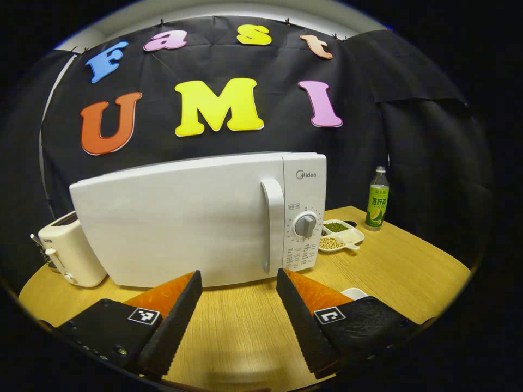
the depth at the round dial located at <305, 225>? Report lengths in cm. No need to be exact. Spell it out.
Twenty-five centimetres
the depth at the vertical handle located at <272, 225>? Report lengths in cm. No need to be exact. Spell it out.
Twenty-three centimetres
the depth at the white microwave oven located at <200, 217>? Report lengths in cm. No need to be exact. Spell it out.
Twenty-one centimetres
the depth at the upright bottle located at <377, 198>? Report lengths in cm. No need to be exact. Spell it out.
Forty-one centimetres
